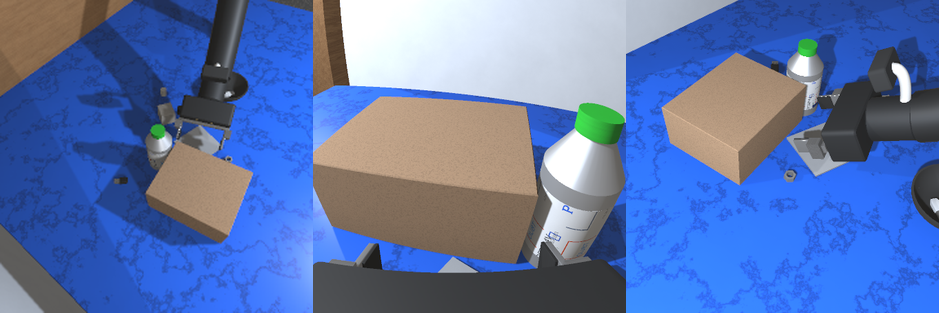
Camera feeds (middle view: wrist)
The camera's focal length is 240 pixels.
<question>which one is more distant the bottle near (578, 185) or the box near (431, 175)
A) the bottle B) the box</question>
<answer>B) the box</answer>
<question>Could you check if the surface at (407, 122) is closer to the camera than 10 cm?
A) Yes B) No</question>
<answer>B) No</answer>
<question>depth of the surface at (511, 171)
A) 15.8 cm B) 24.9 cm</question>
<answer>A) 15.8 cm</answer>
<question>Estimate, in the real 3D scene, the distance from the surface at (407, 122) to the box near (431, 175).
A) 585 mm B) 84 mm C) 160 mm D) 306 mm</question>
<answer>B) 84 mm</answer>
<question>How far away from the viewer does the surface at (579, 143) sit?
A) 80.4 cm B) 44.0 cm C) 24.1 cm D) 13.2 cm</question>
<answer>D) 13.2 cm</answer>
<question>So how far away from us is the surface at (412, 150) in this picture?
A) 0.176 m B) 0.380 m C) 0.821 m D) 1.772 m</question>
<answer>A) 0.176 m</answer>
